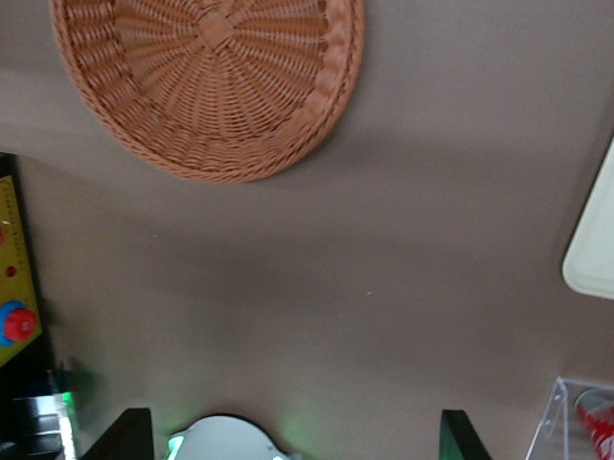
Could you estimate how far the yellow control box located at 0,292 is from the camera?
The depth is 611mm.

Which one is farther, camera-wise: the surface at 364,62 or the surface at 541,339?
It's the surface at 541,339.

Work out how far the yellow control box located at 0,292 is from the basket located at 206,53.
385mm or so.

